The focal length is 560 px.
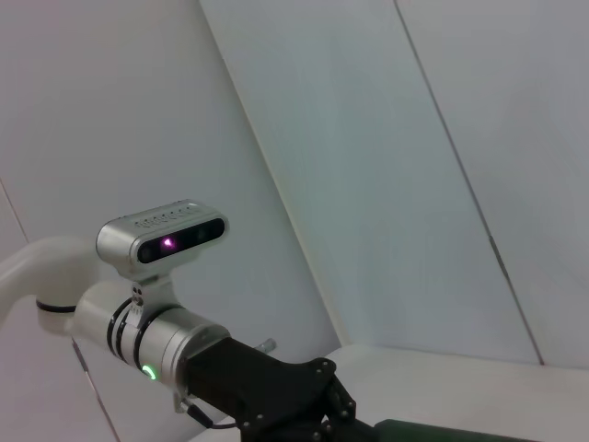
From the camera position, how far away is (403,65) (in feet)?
2.065

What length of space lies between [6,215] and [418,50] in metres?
0.573

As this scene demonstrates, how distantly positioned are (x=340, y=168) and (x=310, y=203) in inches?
4.40

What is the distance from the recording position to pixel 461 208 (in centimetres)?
62.6

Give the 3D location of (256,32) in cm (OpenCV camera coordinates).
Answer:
(-6.7, -28.6, 84.3)

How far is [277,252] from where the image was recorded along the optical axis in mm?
940

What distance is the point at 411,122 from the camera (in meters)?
0.645

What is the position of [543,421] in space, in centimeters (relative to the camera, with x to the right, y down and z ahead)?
(21.7, 17.8, 50.3)

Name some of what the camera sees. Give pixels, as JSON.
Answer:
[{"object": "green case", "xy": [442, 429]}]

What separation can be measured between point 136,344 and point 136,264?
2.66 inches

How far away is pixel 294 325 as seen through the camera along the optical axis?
93.7 cm

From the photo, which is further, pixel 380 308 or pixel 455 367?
pixel 380 308

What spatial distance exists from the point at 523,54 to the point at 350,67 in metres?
0.241

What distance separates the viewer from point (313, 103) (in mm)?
786

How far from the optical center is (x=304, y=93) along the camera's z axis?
79.5 centimetres

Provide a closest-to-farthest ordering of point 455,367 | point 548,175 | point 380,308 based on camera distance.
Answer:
1. point 548,175
2. point 455,367
3. point 380,308

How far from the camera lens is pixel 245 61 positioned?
0.893 m

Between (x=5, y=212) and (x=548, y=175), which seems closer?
(x=548, y=175)
